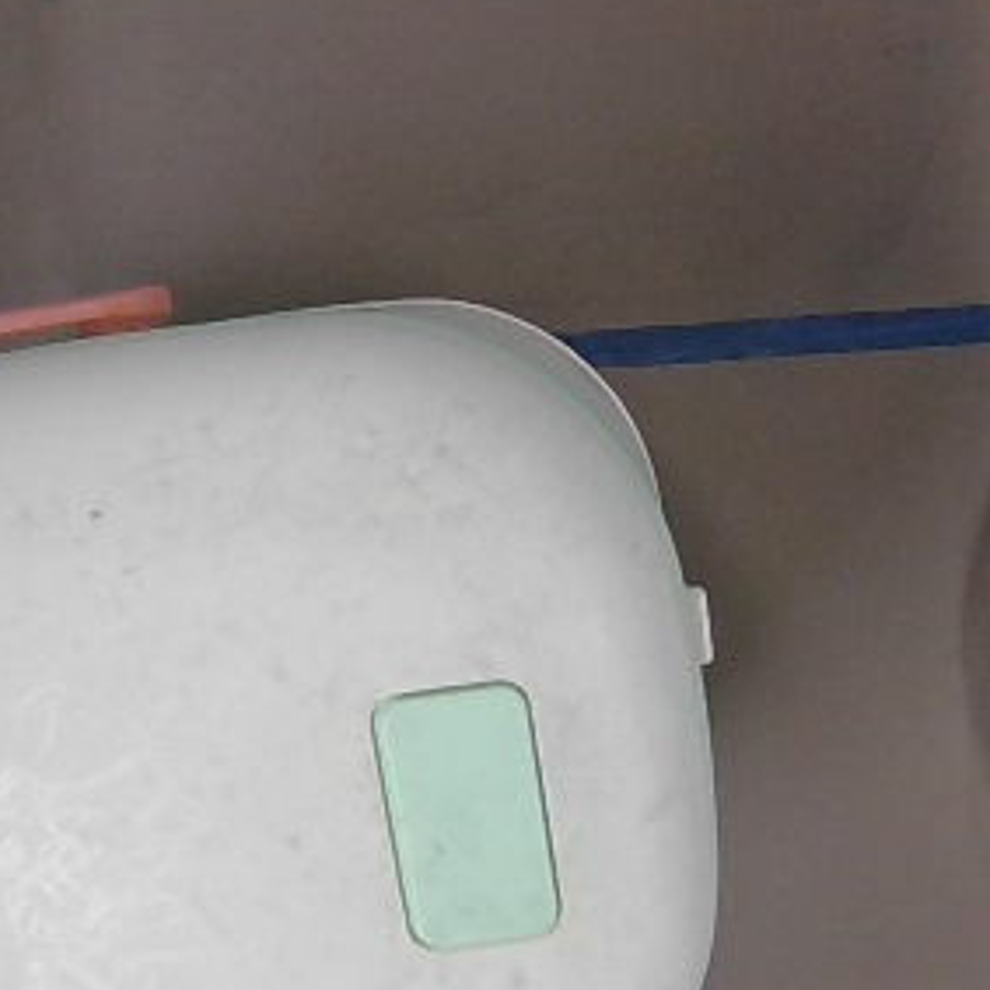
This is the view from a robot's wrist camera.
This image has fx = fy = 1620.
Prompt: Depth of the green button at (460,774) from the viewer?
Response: ~264 millimeters

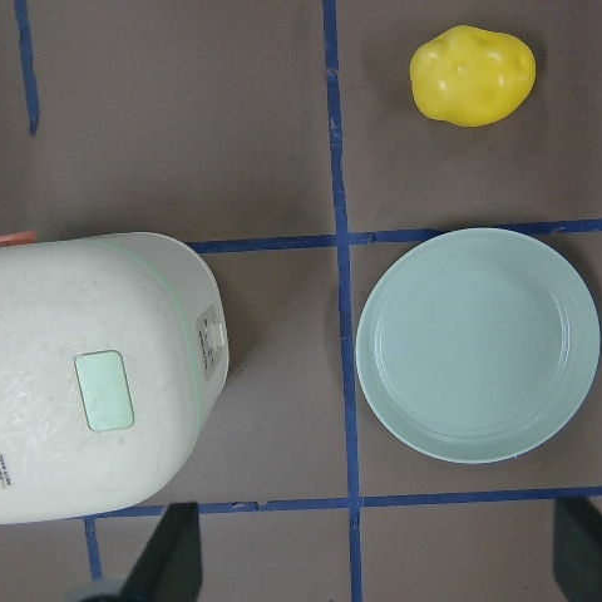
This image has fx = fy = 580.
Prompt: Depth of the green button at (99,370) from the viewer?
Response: ~318 millimeters

